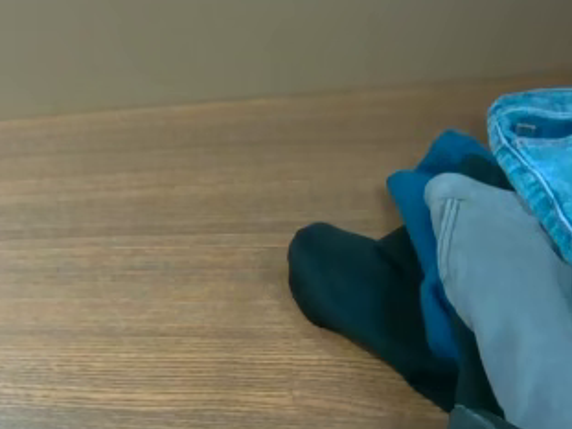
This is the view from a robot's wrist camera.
Judging by eye, the surface at column 32, row 284 is 14.8 in from the camera.
Ranking the surface at column 194, row 350 and the surface at column 429, row 162 by depth, the farther comes out as the surface at column 429, row 162.
A string stretched from the surface at column 429, row 162 to the surface at column 35, row 127 would measure 15.1 in.
